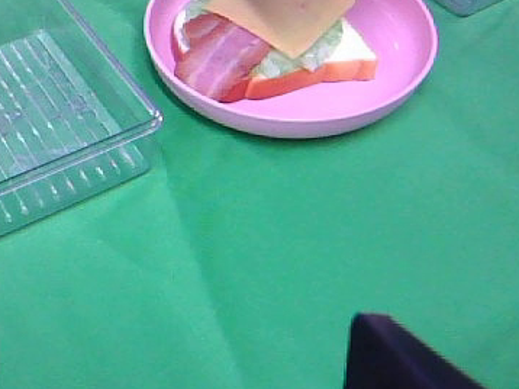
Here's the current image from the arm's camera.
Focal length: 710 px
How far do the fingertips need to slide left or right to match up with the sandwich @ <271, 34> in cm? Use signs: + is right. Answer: +8.3
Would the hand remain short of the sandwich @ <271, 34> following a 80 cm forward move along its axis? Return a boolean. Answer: false
